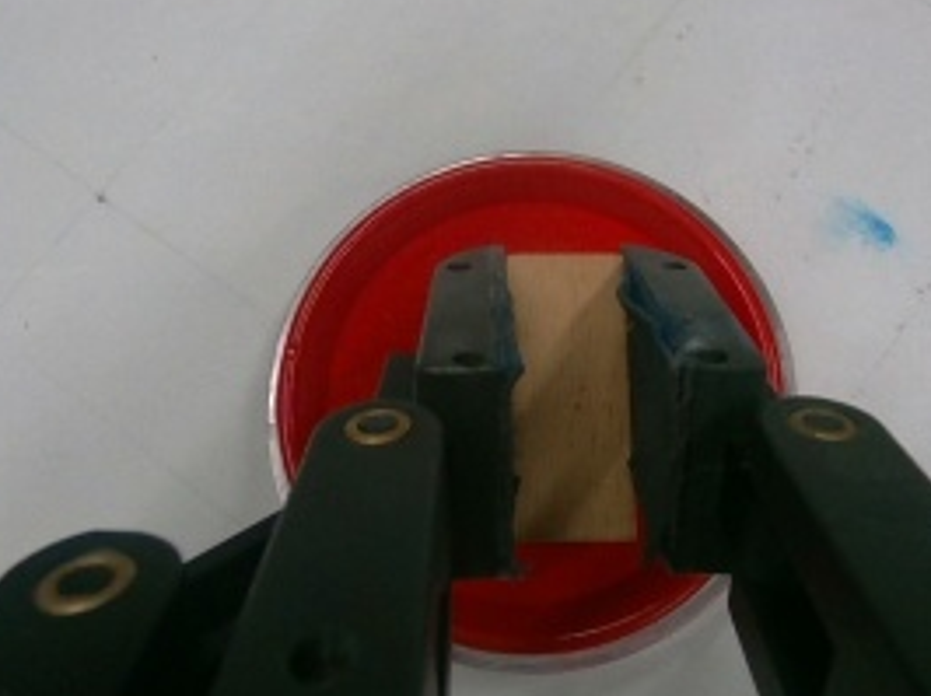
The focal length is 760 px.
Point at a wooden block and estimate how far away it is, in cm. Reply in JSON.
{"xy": [568, 400], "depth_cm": 10.2}
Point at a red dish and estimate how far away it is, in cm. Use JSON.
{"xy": [530, 201], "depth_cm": 12.3}
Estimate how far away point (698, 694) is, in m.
0.12
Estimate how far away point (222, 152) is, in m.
0.14
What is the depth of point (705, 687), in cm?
11.7
